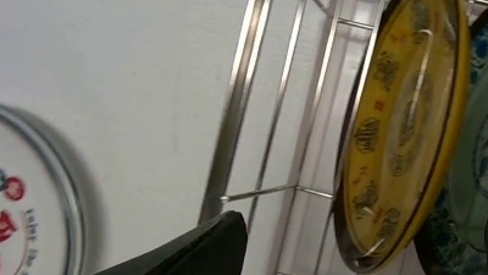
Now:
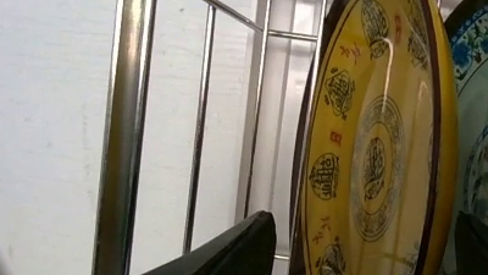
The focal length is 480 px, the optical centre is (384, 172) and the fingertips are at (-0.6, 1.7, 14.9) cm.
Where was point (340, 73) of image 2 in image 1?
[388, 56]
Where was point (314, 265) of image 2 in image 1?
[351, 202]
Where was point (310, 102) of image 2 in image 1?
[362, 77]
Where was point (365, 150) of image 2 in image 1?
[402, 111]
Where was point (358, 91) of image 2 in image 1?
[400, 69]
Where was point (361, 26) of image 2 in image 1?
[409, 20]
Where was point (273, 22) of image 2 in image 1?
[340, 14]
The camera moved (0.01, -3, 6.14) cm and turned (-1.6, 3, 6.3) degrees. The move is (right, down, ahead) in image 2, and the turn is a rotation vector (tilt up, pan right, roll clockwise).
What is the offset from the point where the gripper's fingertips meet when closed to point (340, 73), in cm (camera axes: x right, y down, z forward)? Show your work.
Match in image 1: (388, 56)
Lens distortion: small
Without the rotation = (388, 56) rotated by (1.6, -3, -6.3) degrees = (349, 43)
Parallax in y = 43 − 73 = -30 px
Pixels from centre = 43 − 172 = -129 px
Depth = (focal length × move down − pixels from centre × move ahead) / parallax = (480 × (-3) − (-129) × 6.14) / (-30) = (-1440 − (-792.06)) / (-30) = -647.94 / (-30) = 21.6 cm
Right of the camera = (x − centre x) × depth / focal length = (340 − 384) × 21.6 / 480 = -2.0 cm
Down from the camera = (y − centre y) × depth / focal length = (73 − 172) × 21.6 / 480 = -4.5 cm
From the fingertips = (right, down, depth) − fingertips = (-2.0, -4.5, 21.6) − (-0.6, 1.7, 14.9) = (-1.4, -6.2, 6.7) cm
Would the fingertips close on that exact spot? no
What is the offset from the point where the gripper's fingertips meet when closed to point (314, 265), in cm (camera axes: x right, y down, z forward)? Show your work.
Match in image 1: (351, 202)
Lens distortion: small
Without the rotation = (351, 202) rotated by (1.6, -3, -6.3) degrees = (329, 194)
Parallax in y = 194 − 265 = -71 px
Pixels from centre = 194 − 172 = 22 px
Depth = (focal length × move down − pixels from centre × move ahead) / parallax = (480 × (-3) − 22 × 6.14) / (-71) = (-1440 − 135.08) / (-71) = -1575.08 / (-71) = 22.2 cm
Right of the camera = (x − centre x) × depth / focal length = (314 − 384) × 22.2 / 480 = -3.2 cm
Down from the camera = (y − centre y) × depth / focal length = (265 − 172) × 22.2 / 480 = 4.3 cm
From the fingertips = (right, down, depth) − fingertips = (-3.2, 4.3, 22.2) − (-0.6, 1.7, 14.9) = (-2.6, 2.6, 7.3) cm
Would the fingertips close on that exact spot? no
